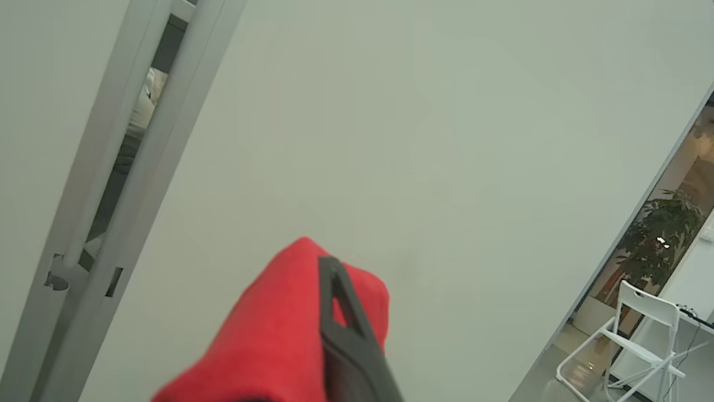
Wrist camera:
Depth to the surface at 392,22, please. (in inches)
20
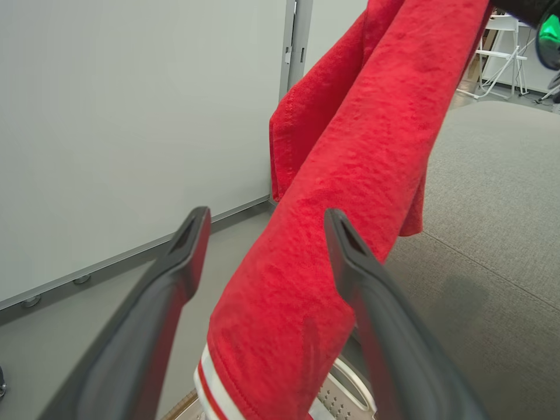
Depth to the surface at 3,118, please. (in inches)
15
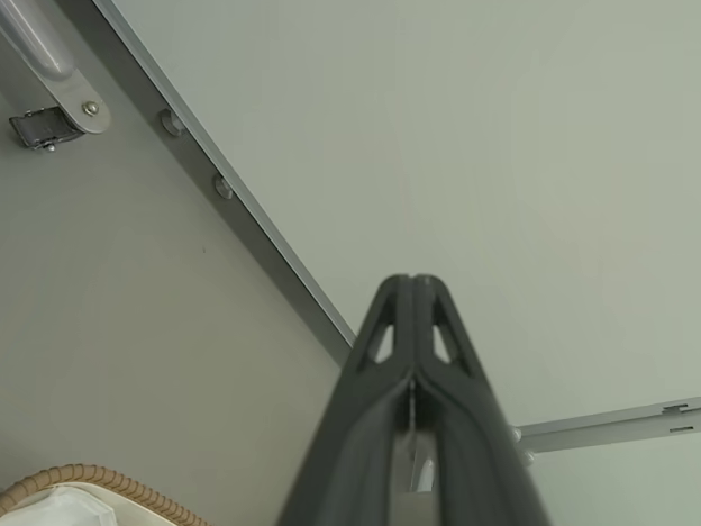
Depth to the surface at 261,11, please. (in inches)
22
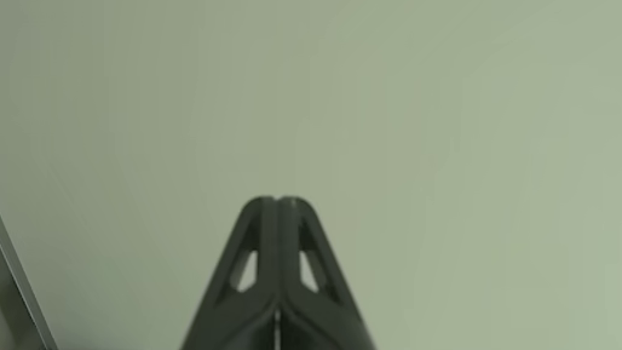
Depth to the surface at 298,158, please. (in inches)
26
